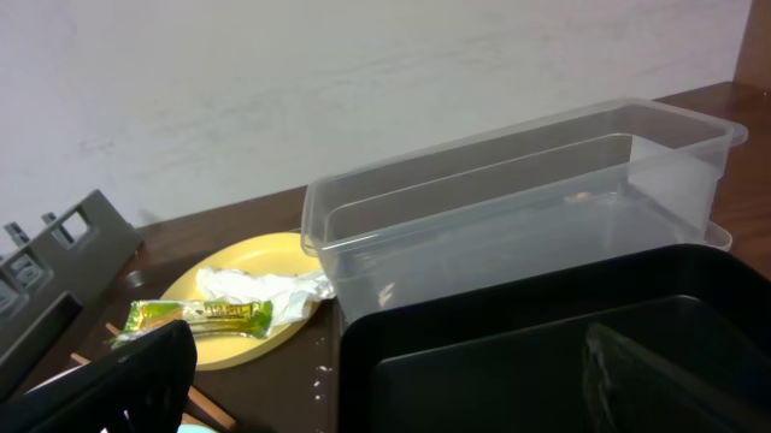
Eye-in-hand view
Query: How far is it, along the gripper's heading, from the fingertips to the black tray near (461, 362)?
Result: approx. 139 mm
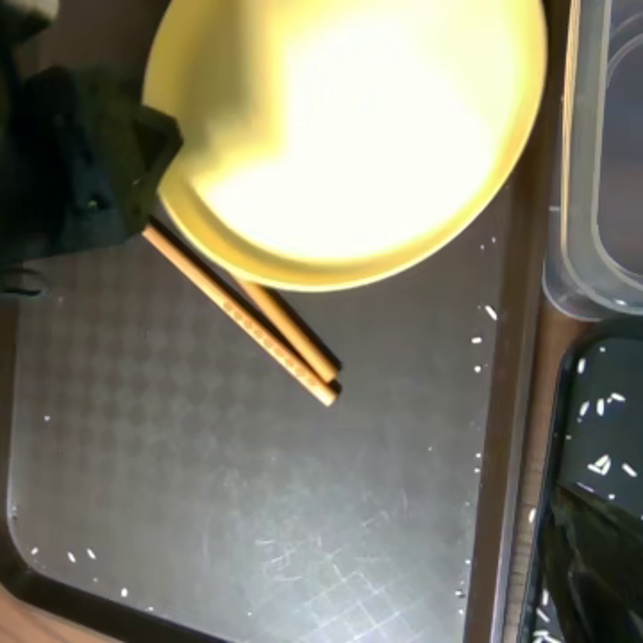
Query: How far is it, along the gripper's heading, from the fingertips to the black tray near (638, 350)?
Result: approx. 132 mm
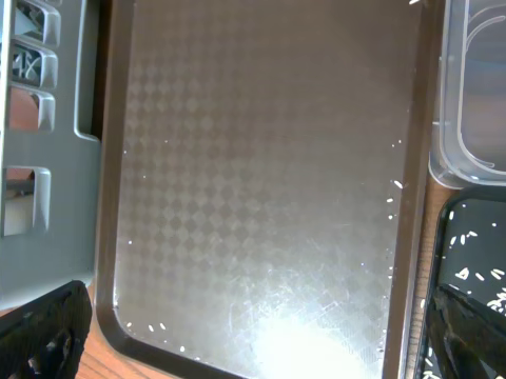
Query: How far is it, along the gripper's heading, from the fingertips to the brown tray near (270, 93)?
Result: approx. 227 mm
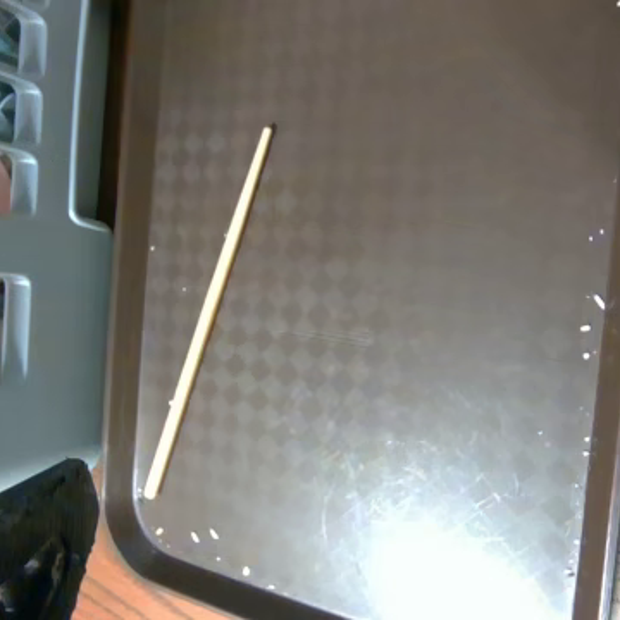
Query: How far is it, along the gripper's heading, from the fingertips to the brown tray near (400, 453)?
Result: approx. 161 mm
